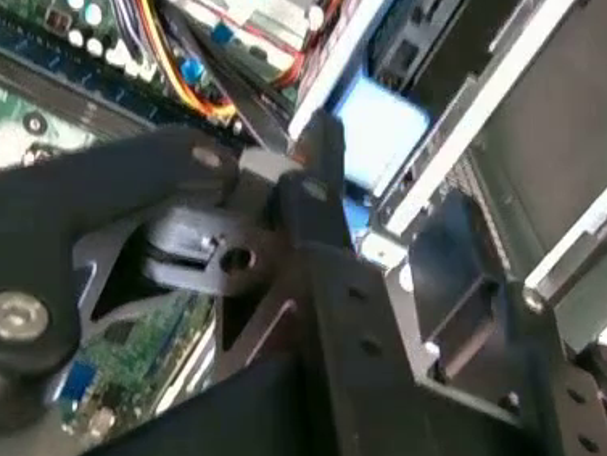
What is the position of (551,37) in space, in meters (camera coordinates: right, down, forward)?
(0.117, -0.090, 0.295)

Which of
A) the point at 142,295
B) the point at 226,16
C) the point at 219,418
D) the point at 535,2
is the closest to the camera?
the point at 219,418

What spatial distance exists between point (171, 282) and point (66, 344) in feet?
0.142

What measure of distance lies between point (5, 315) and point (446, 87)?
5.04 inches

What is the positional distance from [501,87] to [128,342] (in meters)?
0.301

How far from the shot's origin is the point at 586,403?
0.093 metres

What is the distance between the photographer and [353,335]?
83 mm

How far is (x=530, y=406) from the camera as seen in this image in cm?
9.0

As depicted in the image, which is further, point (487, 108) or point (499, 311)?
point (487, 108)

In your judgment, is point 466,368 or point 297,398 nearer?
point 297,398

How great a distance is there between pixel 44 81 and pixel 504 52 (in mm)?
217

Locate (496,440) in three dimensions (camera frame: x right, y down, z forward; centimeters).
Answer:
(2.7, 2.9, 8.6)

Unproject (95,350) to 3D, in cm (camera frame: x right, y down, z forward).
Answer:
(-12.8, 7.6, 40.3)

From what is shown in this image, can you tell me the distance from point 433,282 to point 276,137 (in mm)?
125

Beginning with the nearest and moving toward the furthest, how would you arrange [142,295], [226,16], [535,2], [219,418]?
[219,418] < [142,295] < [535,2] < [226,16]

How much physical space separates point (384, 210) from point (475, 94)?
0.044 metres

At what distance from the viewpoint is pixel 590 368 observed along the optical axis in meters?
0.114

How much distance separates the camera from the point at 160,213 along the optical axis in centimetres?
10.0

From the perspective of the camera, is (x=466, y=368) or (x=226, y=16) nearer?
(x=466, y=368)

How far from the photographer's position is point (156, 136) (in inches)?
4.39

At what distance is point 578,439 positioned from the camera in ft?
0.274

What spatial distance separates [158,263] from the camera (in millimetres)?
108

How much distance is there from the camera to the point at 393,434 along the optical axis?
7.2 cm
